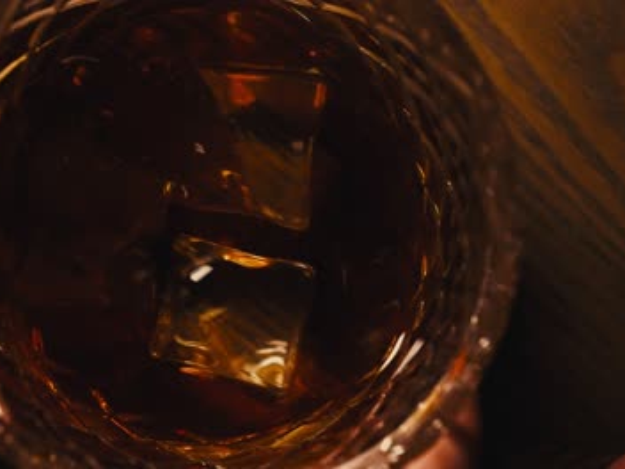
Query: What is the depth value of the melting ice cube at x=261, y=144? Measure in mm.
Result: approximately 203 mm
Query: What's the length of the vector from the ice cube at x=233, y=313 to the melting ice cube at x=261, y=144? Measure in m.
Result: approximately 0.027 m
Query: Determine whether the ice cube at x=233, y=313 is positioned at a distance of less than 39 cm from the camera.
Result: yep
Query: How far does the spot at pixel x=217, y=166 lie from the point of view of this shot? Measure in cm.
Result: approximately 20.2 cm
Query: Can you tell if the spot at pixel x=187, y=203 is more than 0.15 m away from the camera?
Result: yep
